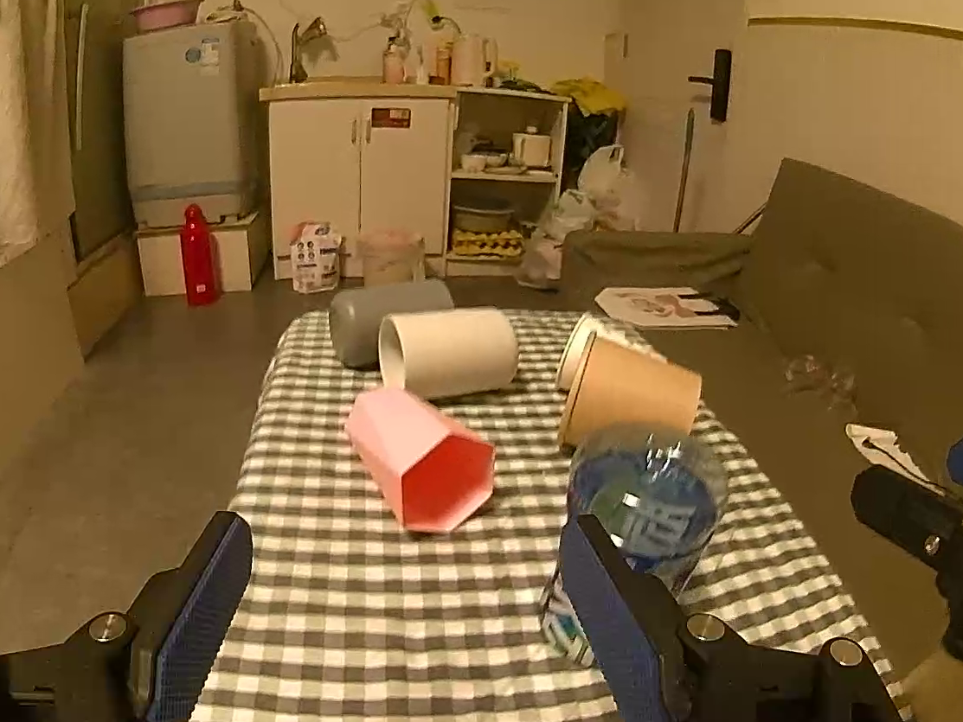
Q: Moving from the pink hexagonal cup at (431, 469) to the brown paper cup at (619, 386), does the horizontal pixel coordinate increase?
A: Yes
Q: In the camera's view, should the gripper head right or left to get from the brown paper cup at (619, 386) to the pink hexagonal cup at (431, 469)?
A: Left
